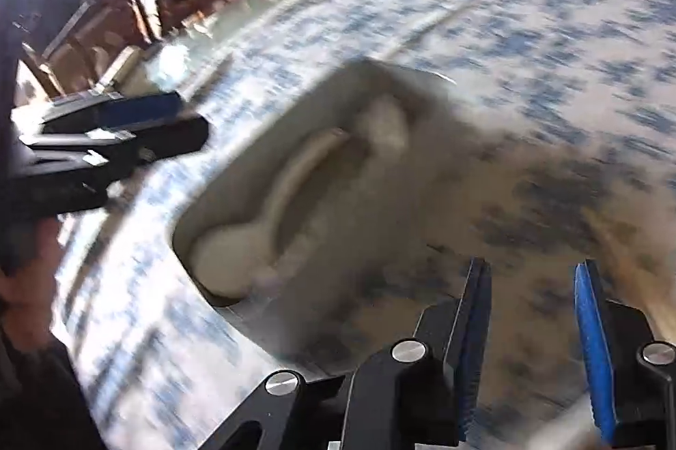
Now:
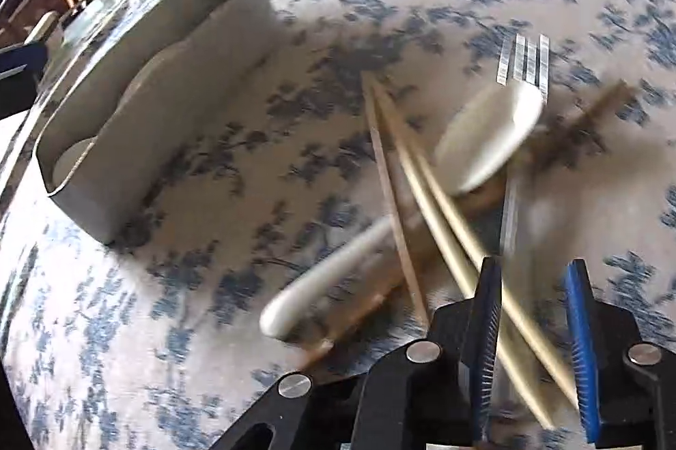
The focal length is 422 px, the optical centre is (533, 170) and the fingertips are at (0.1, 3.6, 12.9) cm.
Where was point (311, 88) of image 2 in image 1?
[527, 219]
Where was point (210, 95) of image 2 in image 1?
[402, 210]
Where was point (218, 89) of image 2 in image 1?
[409, 204]
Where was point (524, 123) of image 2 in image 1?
out of view
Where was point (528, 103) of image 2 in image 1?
out of view
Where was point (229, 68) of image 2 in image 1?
[421, 183]
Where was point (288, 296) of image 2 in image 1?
[560, 429]
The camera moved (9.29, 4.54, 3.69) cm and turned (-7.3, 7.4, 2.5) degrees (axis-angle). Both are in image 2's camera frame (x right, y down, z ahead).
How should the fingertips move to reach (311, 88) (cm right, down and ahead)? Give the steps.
Same point in image 1: (527, 219)
Lens distortion: too large to triangulate
Estimated depth ≈ 22.2 cm
Right of the camera ≈ -13.2 cm
Down from the camera ≈ -4.8 cm
Offset = (right, down, depth) − fingertips = (-13.2, -4.8, 22.2) − (0.1, 3.6, 12.9) = (-13.3, -8.4, 9.3) cm
Would closing now pinch that exact spot? no
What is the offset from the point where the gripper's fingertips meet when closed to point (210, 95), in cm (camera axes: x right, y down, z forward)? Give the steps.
Same point in image 1: (402, 210)
Lens distortion: too large to triangulate
Estimated depth ≈ 20.6 cm
Right of the camera ≈ -20.4 cm
Down from the camera ≈ -4.8 cm
Offset = (right, down, depth) − fingertips = (-20.4, -4.8, 20.6) − (0.1, 3.6, 12.9) = (-20.5, -8.4, 7.7) cm
Would closing now pinch that exact spot? no
